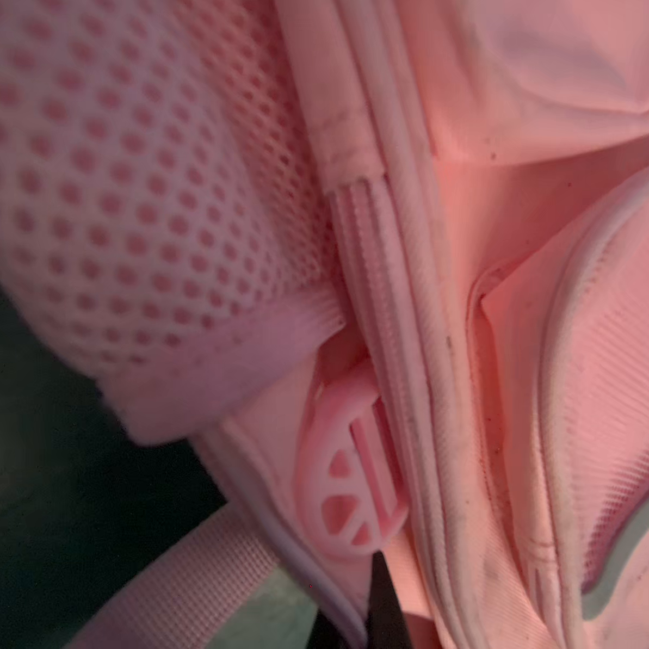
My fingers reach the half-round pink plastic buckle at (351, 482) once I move 0.1 inches left, 0.8 inches up and 0.1 inches back.
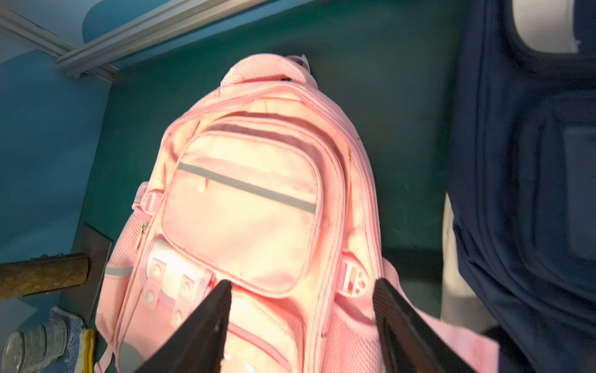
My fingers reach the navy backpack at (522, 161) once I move 6.2 inches right, 1.3 inches up and 3.1 inches forward.
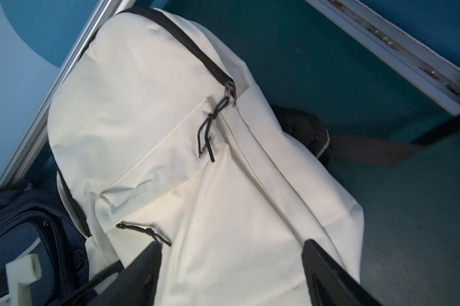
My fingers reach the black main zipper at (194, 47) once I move 1.8 inches left, 4.0 inches up and 7.1 inches forward.
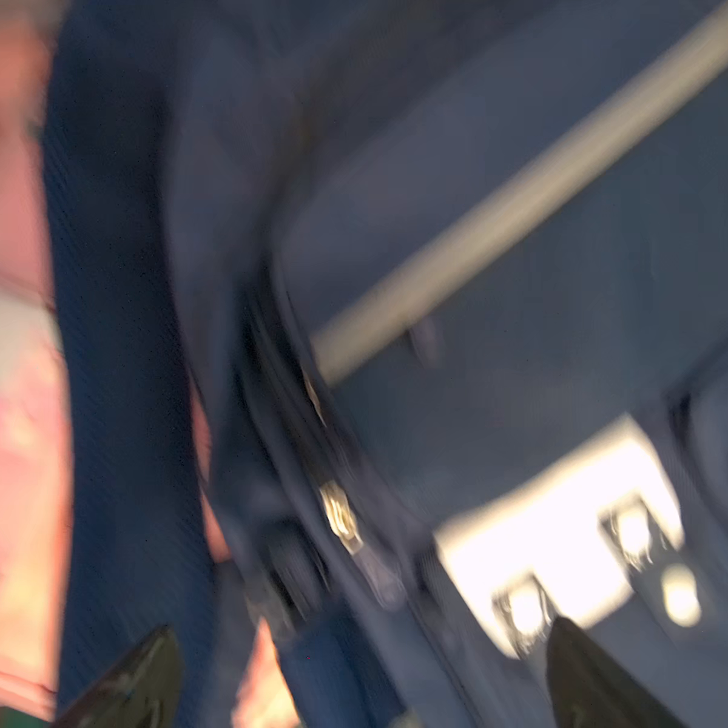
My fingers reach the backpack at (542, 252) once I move 3.0 inches right, 2.1 inches up and 4.4 inches forward.
